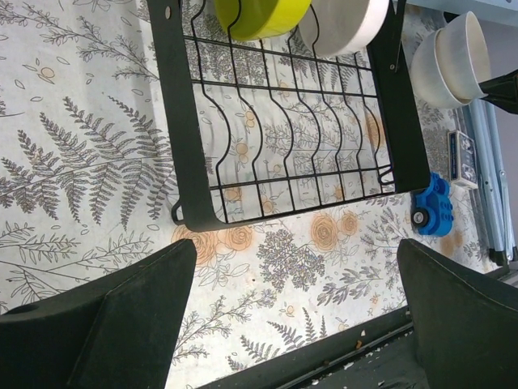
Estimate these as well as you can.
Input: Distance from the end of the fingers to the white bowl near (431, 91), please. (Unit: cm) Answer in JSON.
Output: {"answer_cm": 44.0}
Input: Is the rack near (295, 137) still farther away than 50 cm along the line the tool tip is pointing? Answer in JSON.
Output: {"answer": false}
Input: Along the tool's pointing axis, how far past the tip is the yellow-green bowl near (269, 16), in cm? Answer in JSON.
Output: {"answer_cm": 19.9}
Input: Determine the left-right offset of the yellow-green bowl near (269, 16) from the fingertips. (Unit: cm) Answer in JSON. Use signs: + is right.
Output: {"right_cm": -2.4}
